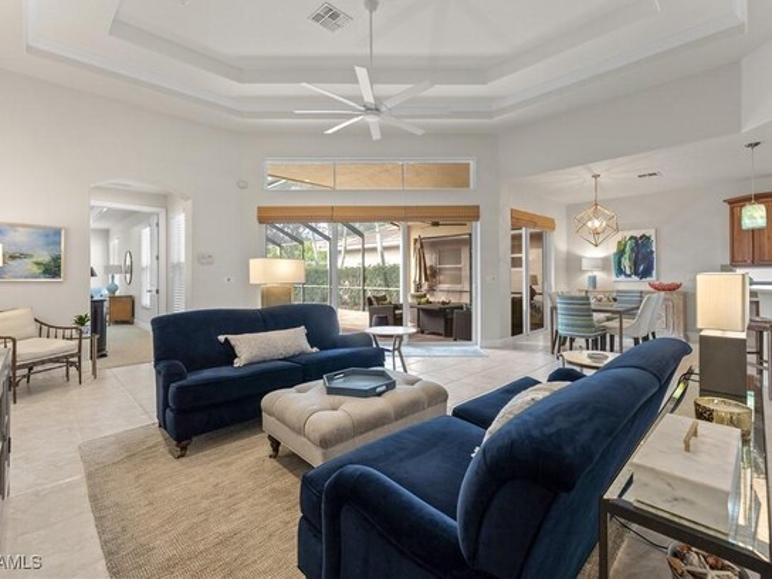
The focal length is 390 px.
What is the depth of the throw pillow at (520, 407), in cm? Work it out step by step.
Edges: (482, 442), (570, 381)
Real size ~ 40.5 cm
Size in the image = sqrt((570 - 482)**2 + (442 - 381)**2) = 107 px
Distance from the camera = focal length * real size / size in the image = 390 * 40.5 / 107 = 147.6 cm
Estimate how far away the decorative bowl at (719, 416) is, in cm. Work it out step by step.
Edges: (694, 400), (752, 426)
Real size ~ 26.4 cm
Size in the image = sqrt((752 - 694)**2 + (426 - 400)**2) = 64 px
Distance from the camera = focal length * real size / size in the image = 390 * 26.4 / 64 = 160.9 cm
